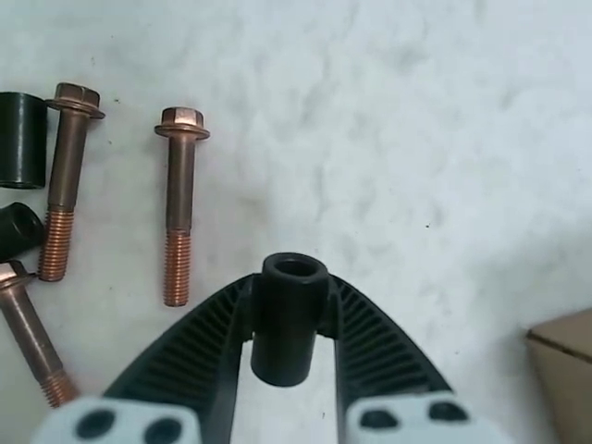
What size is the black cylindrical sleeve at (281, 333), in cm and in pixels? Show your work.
Real span ~ 4.0 cm
Opposite edges: (270, 383), (299, 254)
Apparent span = sqrt((299 - 270)**2 + (383 - 254)**2) = 132 px
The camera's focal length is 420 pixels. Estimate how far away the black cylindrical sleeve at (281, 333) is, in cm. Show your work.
Distance = focal length * real span / apparent span = 420 * 4.0 / 132 = 12.7 cm
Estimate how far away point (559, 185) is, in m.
0.164
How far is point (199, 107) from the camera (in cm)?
16.5
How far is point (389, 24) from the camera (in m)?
0.167
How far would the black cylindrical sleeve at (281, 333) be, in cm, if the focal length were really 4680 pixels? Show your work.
Distance = focal length * real span / apparent span = 4680 * 4.0 / 132 = 141.8 cm
